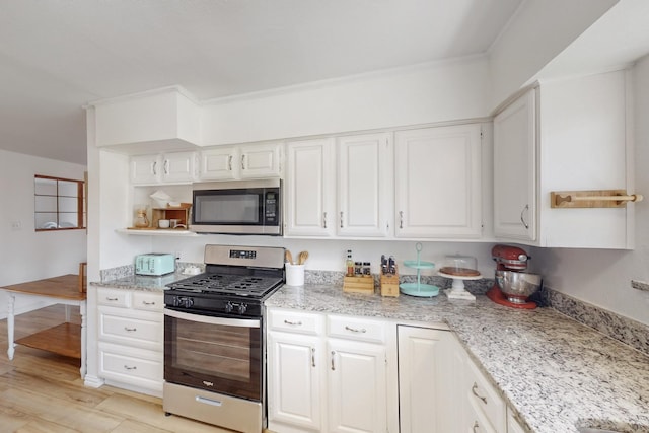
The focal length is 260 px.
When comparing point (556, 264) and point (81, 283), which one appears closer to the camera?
point (556, 264)

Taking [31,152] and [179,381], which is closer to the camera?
[179,381]

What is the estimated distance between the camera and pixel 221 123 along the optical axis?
2.17 metres

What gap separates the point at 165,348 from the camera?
1.89 metres

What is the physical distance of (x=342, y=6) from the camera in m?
1.24

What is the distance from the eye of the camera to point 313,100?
76.6 inches

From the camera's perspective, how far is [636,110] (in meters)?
1.08

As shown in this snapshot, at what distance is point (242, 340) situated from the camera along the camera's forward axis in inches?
67.6

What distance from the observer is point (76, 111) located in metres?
2.42

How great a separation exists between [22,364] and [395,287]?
3.72 meters

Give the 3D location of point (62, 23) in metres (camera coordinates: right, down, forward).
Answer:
(-1.36, -1.00, 1.32)

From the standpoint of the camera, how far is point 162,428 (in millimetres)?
1793

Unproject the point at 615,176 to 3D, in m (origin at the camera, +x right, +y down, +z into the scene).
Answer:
(1.27, -0.17, 1.12)

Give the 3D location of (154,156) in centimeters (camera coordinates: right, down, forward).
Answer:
(-160, -56, 241)

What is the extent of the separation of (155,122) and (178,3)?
43.0 inches

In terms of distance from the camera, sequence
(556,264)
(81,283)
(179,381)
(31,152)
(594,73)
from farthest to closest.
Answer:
(31,152)
(81,283)
(179,381)
(556,264)
(594,73)

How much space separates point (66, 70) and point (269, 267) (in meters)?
1.98

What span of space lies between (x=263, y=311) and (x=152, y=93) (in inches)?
75.0

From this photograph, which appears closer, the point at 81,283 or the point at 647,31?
the point at 647,31

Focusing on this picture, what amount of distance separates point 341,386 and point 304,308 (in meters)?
0.52

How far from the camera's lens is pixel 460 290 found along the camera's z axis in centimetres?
177

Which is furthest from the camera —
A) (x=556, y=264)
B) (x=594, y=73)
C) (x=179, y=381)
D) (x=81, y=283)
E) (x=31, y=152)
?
(x=31, y=152)

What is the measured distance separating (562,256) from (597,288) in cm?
28
